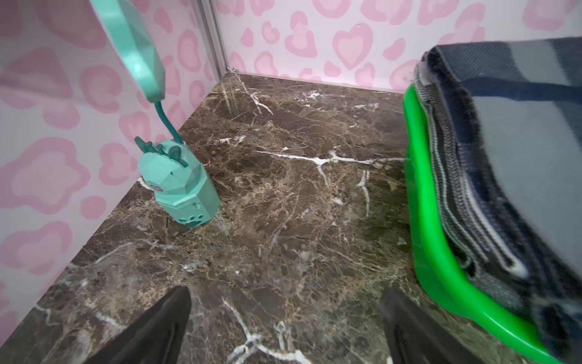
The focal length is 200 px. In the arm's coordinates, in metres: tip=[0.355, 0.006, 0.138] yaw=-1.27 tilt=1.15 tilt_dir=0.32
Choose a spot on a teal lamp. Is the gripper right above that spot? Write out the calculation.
Teal lamp: pixel (176, 188)
Spot straight below the gripper: (291, 327)
Error right in the picture ≈ -0.112 m
Error up in the picture ≈ 0.103 m
Picture right, in the arm's axes = (cos(yaw), sin(yaw)) = (cos(-1.27), sin(-1.27)) = (0.296, -0.955)
Picture up, in the arm's axes = (-sin(yaw), cos(yaw)) = (0.955, 0.296)
Move = error right × picture right + error up × picture up = -0.112 × (0.296, -0.955) + 0.103 × (0.955, 0.296) = (0.065, 0.137) m
Target = tip + move = (0.355, 0.006) + (0.065, 0.137) = (0.420, 0.143) m
Length of the move = √(0.065² + 0.137²) = 0.152 m
Lined up (within 0.02 m)? 0.152 ≥ 0.02, so no
